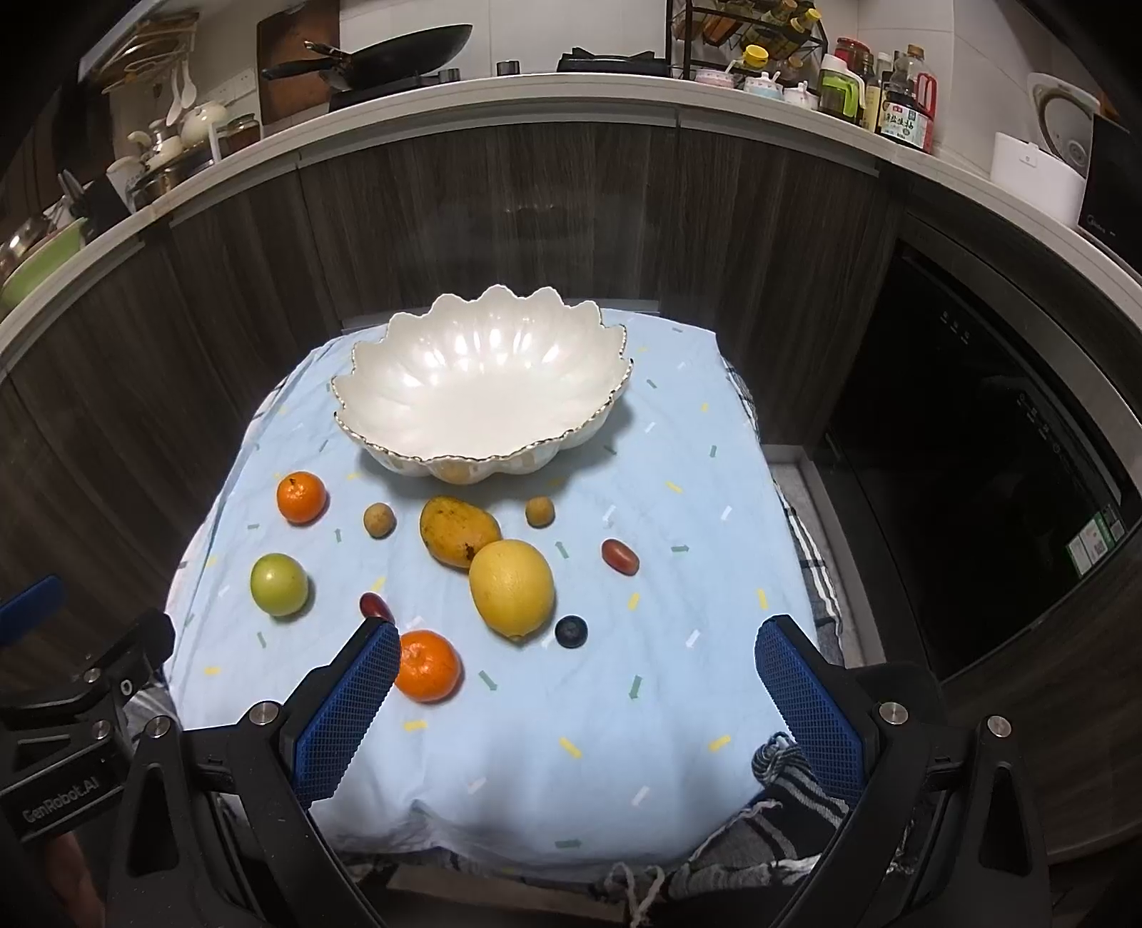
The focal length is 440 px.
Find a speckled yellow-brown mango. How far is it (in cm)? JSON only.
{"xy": [459, 530], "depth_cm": 29.7}
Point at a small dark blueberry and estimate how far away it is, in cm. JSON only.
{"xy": [572, 632], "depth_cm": 27.3}
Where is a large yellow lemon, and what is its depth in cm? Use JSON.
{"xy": [512, 587], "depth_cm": 25.6}
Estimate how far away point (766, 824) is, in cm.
18.7
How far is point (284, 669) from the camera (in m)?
0.25
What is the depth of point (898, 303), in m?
0.55
